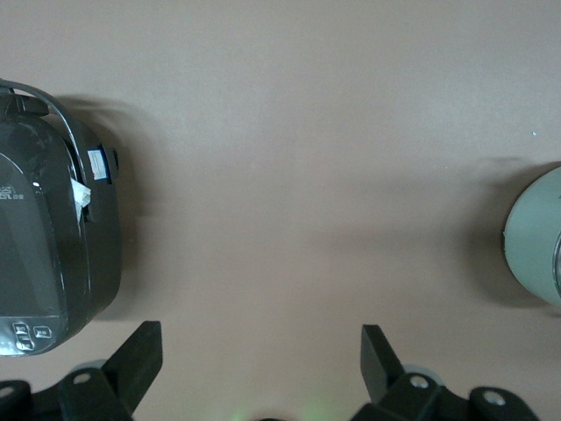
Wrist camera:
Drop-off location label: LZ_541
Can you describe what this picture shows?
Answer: A robot's black gripper fingers point over a plain pale surface, with a dark appliance with buttons partly in view on the left and a light green rounded object cut off at the right edge.
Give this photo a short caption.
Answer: Gripper above a pale surface between two objects
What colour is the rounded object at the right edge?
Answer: Light green
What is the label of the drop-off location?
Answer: LZ_541
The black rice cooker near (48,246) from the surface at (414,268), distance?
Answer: 57.7 centimetres
